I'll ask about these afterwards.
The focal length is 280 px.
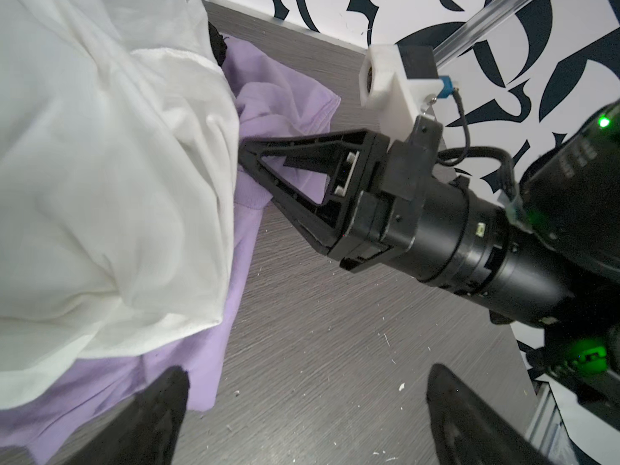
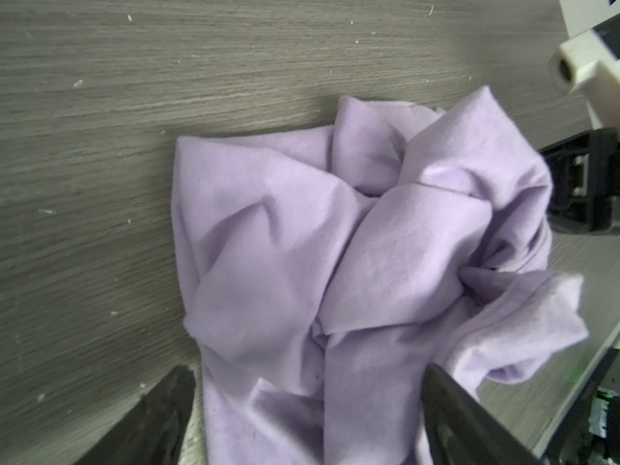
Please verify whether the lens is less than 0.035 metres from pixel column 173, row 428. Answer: No.
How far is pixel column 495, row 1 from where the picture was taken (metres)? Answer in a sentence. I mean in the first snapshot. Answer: Along the camera's viewing axis, pixel column 495, row 1 is 0.568 metres out.
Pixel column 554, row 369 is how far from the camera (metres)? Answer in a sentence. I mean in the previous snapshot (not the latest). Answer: Pixel column 554, row 369 is at a depth of 0.157 metres.
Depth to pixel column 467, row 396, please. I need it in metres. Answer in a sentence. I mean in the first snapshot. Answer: Seen from the camera, pixel column 467, row 396 lies at a depth of 0.078 metres.
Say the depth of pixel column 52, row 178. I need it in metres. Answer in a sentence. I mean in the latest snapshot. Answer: The distance between the lens and pixel column 52, row 178 is 0.118 metres.
